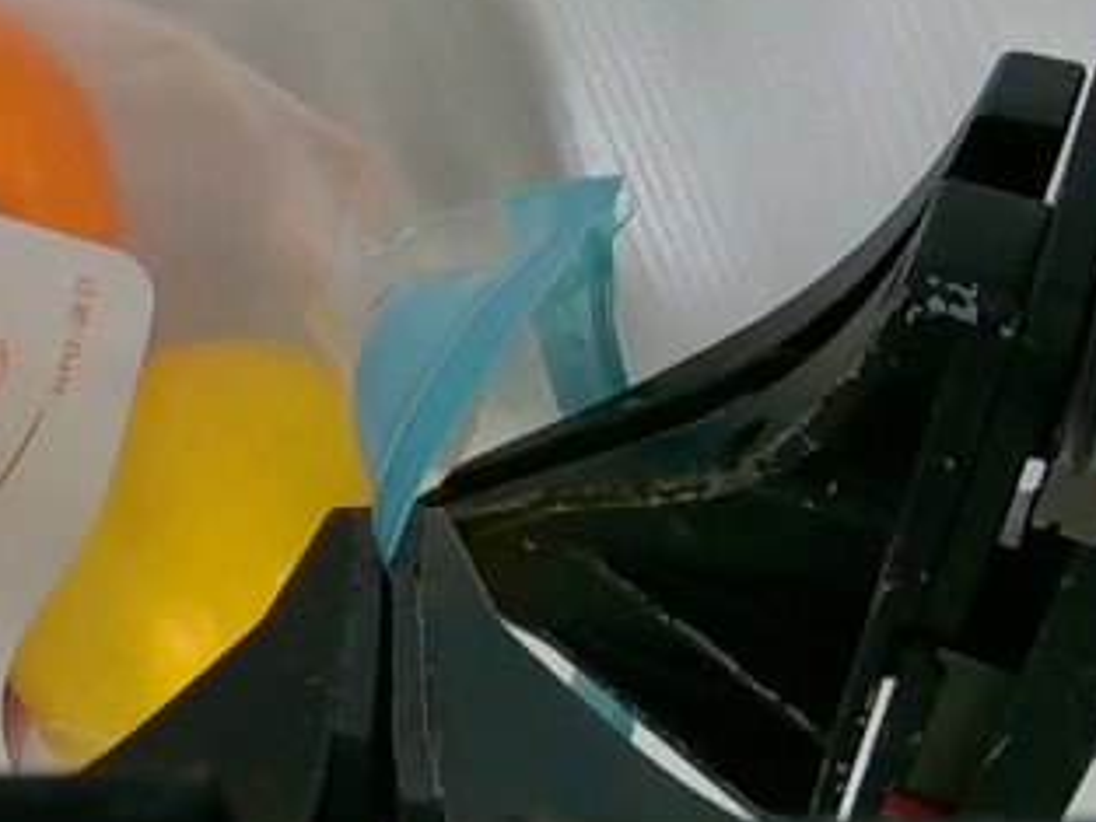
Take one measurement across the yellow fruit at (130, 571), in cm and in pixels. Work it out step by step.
Physical size ~ 7.1 cm
Opposite edges: (22, 695), (316, 361)
Size in the image = sqrt((316 - 22)**2 + (695 - 361)**2) = 445 px
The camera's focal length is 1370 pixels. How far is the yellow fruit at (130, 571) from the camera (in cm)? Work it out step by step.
Depth = focal length * physical size / size in the image = 1370 * 7.1 / 445 = 21.9 cm
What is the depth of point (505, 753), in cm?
8.1
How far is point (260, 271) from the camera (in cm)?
27.6
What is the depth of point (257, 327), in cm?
27.6
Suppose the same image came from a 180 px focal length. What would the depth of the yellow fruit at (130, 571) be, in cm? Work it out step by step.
Depth = focal length * physical size / size in the image = 180 * 7.1 / 445 = 2.9 cm
